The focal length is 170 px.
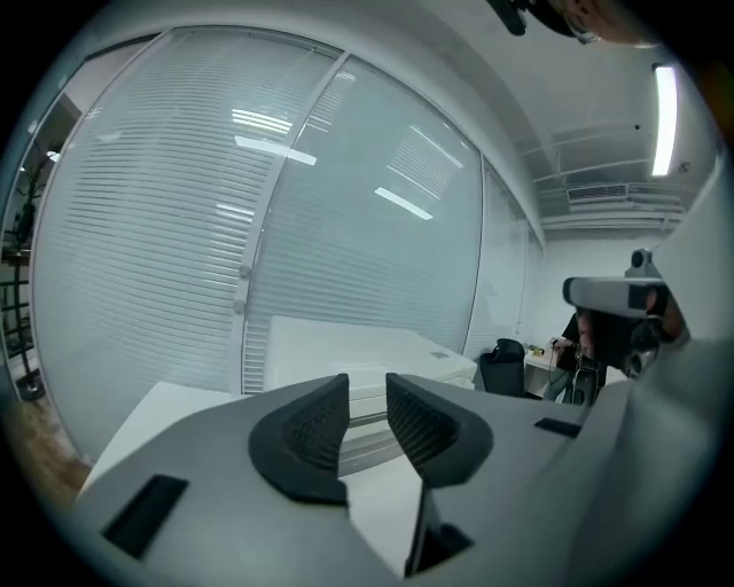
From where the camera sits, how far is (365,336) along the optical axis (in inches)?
15.02

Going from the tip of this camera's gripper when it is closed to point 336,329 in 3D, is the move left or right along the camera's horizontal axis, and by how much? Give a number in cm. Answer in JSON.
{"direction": "left", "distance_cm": 7.5}

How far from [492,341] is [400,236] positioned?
112.5cm

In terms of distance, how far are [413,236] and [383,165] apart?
0.988 ft

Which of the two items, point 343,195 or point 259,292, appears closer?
point 259,292

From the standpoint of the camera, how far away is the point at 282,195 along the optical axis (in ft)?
1.41

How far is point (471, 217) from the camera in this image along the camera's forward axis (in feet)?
2.84

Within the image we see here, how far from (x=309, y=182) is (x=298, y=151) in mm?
115

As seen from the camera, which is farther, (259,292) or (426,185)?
(426,185)

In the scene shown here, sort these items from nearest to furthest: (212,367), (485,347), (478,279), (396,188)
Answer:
(212,367)
(396,188)
(478,279)
(485,347)

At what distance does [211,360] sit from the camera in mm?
369

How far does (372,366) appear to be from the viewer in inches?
9.52

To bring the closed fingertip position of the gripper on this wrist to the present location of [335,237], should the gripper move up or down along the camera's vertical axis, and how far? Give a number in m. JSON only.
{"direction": "up", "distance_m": 0.220}

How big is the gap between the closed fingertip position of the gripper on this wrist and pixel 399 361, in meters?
0.19

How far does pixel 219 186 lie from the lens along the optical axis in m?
0.34

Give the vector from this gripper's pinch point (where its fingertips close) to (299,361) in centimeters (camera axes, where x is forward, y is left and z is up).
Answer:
(9.9, 9.5, -3.8)

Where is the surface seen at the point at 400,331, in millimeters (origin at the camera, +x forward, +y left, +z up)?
(493, -100, -117)

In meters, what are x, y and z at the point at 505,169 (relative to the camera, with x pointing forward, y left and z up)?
(1.182, -1.328, 1.183)

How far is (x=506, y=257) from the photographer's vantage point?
1143mm

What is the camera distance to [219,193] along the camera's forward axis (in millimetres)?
347

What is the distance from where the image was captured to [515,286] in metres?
1.30

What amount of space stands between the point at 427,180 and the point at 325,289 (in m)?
0.66

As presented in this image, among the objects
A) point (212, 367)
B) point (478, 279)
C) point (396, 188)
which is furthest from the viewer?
point (478, 279)

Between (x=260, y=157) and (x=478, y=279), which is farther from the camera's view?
(x=478, y=279)

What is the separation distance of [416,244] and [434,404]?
2.202 ft

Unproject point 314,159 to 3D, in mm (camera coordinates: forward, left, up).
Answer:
(456, 163, 418)

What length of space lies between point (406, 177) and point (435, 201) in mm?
180
